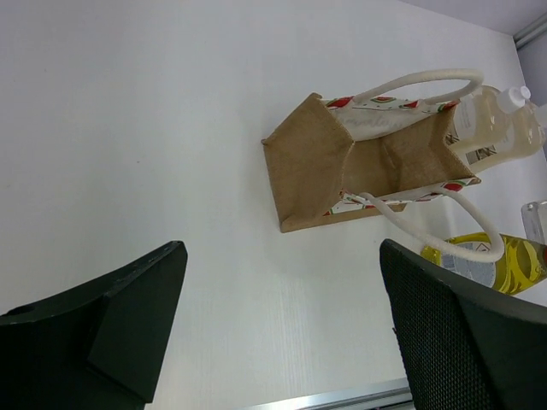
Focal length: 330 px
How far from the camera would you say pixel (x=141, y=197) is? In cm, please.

41.2 centimeters

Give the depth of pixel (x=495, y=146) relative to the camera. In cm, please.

48.3 centimeters

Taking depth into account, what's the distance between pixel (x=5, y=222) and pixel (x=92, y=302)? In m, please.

0.373 meters

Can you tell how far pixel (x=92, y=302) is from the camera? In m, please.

0.080 meters

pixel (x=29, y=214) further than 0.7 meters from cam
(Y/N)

N

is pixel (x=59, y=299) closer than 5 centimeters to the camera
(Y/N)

N

